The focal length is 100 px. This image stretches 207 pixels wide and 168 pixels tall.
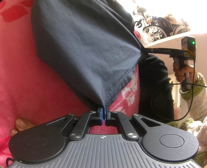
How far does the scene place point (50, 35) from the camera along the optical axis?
0.268 feet

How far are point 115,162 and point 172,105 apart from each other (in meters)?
0.34

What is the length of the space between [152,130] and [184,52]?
299mm

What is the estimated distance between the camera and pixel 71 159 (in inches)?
1.42

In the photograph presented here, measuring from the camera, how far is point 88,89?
0.384 feet

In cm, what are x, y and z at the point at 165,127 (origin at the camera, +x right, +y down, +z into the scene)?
(4.8, 3.4, 6.1)

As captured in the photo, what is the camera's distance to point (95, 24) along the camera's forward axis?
134 millimetres

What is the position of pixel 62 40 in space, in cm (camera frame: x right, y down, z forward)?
(-4.9, -4.9, 9.2)

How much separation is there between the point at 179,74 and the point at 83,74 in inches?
12.80

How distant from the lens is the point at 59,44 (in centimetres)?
8.9

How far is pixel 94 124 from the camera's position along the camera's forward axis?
9.3 centimetres

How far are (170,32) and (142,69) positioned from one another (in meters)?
1.48

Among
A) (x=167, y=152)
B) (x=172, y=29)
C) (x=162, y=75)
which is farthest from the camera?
(x=172, y=29)

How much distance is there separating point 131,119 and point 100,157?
0.184 ft

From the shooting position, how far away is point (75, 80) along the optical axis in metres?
0.11

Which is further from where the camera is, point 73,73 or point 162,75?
point 162,75

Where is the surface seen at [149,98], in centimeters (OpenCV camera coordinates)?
(14.4, 4.5, 29.1)

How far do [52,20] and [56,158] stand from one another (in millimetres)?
128

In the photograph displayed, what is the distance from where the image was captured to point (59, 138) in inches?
2.01

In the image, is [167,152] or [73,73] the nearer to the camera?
[167,152]

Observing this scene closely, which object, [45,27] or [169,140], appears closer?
[169,140]

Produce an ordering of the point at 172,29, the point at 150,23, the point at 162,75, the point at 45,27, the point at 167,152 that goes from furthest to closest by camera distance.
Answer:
the point at 150,23
the point at 172,29
the point at 162,75
the point at 45,27
the point at 167,152

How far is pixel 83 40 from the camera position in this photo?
0.382 feet
